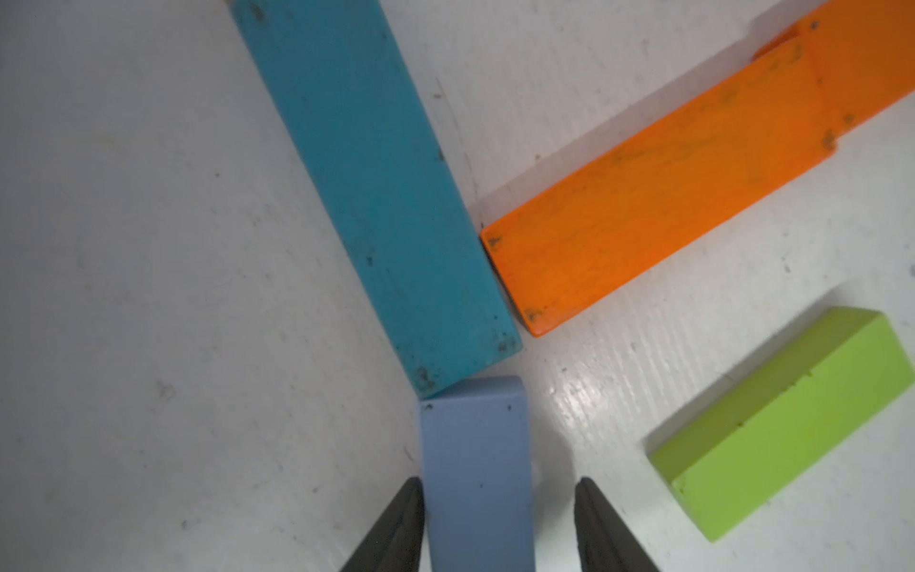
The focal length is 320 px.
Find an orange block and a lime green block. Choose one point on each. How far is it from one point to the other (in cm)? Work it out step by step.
Orange block: at (760, 127), depth ≈ 7.8 cm
Lime green block: at (840, 372), depth ≈ 8.9 cm
Offset across the image ≈ 6.6 cm
Depth offset = 8.9 − 7.8 = 1.1 cm
Straight-line distance = √(offset across the image² + depth offset²) = √(6.6² + 1.1²) = 6.7 cm
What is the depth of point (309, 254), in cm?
8.3
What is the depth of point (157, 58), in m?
0.075
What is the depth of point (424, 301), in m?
0.075
